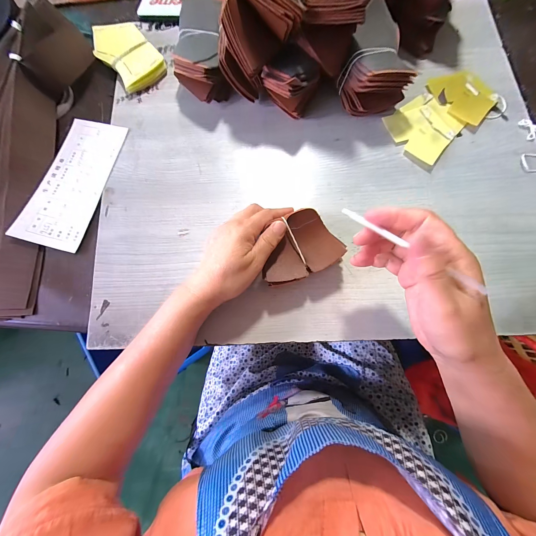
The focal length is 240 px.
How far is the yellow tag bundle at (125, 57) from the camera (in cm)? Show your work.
Edge pixels: (95, 25), (150, 87)
Actual size ≈ 13.8 cm
Apparent size = √((150 − 95)² + (87 − 25)²) = 83 px
Distance = focal length × actual size / apparent size = 240 × 13.8 / 83 = 39.9 cm
